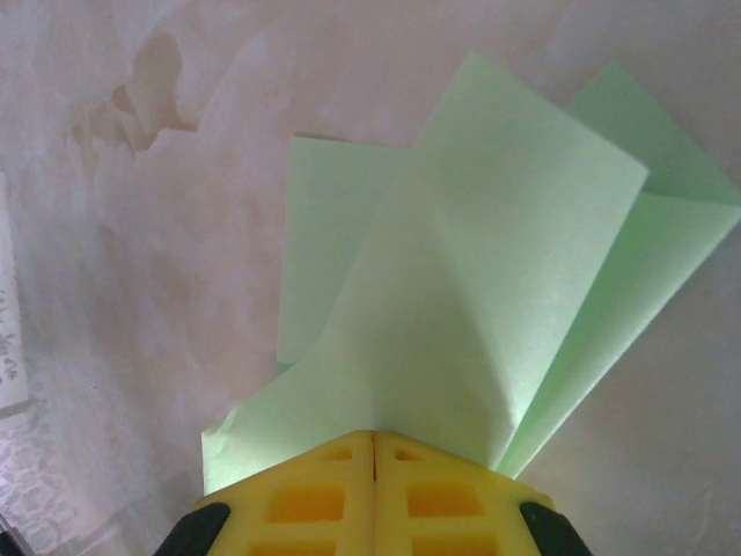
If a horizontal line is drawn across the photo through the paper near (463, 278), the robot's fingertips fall below it.
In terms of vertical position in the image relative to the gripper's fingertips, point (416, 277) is further up.
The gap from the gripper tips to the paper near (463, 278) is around 4.3cm.
